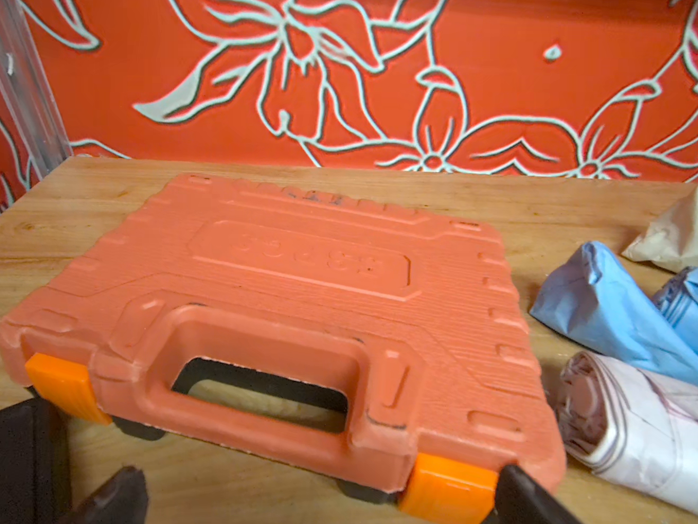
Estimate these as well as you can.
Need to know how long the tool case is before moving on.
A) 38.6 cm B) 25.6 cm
B
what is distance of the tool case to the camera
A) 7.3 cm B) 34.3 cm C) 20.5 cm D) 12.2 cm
C
